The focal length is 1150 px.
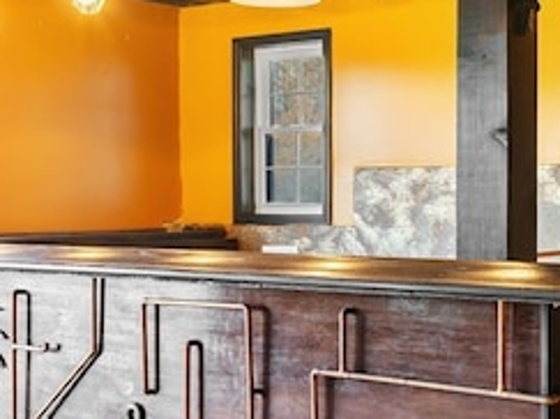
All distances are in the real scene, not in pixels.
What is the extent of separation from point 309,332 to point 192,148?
4.47 meters

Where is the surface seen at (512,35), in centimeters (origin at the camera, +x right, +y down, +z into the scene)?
(64, -48, 312)

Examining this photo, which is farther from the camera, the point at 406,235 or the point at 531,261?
the point at 406,235

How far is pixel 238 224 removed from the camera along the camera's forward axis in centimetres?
729

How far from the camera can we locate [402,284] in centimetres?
280

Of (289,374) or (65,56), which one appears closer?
(289,374)

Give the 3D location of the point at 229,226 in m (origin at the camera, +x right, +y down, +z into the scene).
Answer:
(-0.32, 0.11, 7.31)

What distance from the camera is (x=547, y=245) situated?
590 centimetres

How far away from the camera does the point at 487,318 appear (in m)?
2.79

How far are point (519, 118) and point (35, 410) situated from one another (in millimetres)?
1862

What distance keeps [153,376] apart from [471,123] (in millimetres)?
1225

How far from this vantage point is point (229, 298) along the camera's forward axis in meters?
3.33

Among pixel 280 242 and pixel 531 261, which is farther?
pixel 280 242

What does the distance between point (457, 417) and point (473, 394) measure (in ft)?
0.27

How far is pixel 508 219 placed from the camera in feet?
10.2

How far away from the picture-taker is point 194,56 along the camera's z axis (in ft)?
24.6

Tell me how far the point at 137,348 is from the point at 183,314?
22cm

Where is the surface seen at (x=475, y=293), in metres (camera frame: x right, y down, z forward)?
(0.46, 0.20, 2.68)

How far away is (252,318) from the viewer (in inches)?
129

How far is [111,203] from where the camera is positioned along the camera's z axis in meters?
7.07

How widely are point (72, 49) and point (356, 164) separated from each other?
1794 mm
